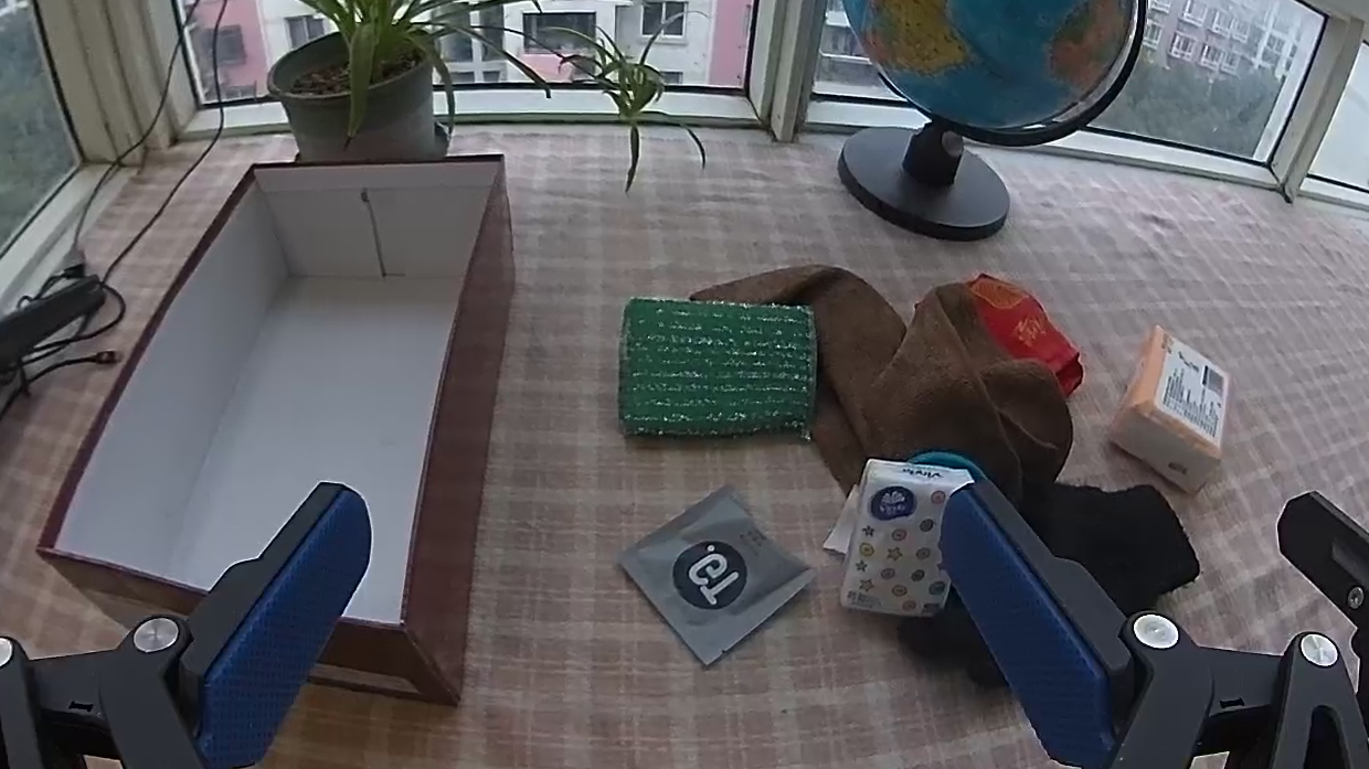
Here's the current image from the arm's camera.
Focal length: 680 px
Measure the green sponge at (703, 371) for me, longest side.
11.5 centimetres
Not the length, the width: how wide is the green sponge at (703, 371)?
7.8 centimetres
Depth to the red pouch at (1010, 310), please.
42.1 centimetres
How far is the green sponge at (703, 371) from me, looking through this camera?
39.0 centimetres
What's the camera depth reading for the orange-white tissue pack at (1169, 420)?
35.3 centimetres
